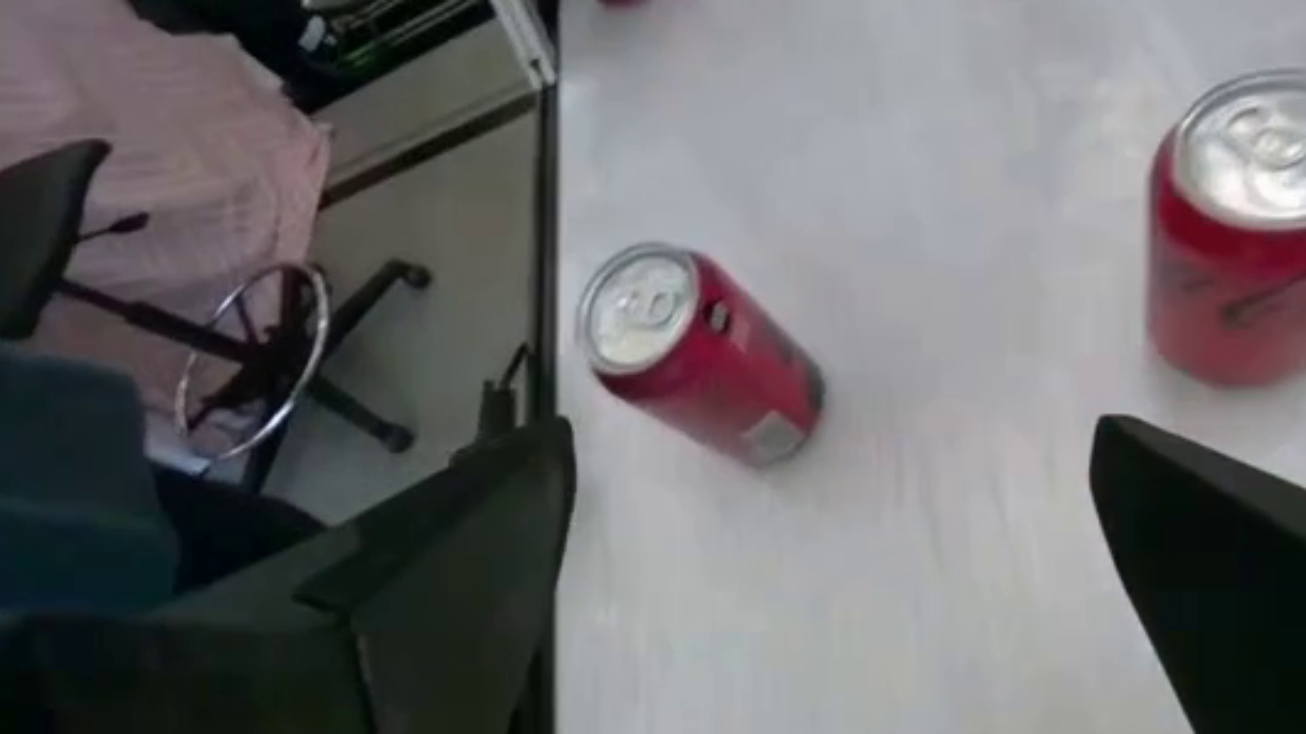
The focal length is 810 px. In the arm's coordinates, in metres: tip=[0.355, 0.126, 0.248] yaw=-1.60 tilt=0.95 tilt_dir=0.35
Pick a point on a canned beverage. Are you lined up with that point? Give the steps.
Canned beverage: pixel (1275, 188)
Spot straight below the gripper: (1094, 654)
Gap right in the image: about 0.082 m
Gap up in the image: about 0.103 m
Image right, in the arm's axes = (cos(yaw), sin(yaw)) = (cos(-1.60), sin(-1.60)) = (-0.029, -1.000)
Image up, in the arm's axes = (-sin(yaw), cos(yaw)) = (1.000, -0.029)
Move = gap right * image right + gap up * image up = 0.082 * (-0.029, -1.000) + 0.103 * (1.000, -0.029) = (0.101, -0.085) m
Target = tip + move = (0.355, 0.126) + (0.101, -0.085) = (0.456, 0.041) m
Length of the move = sqrt(0.101^2 + (-0.085)^2) = 0.132 m
Lined up (within 0.02 m)? 0.132 >= 0.02, so no
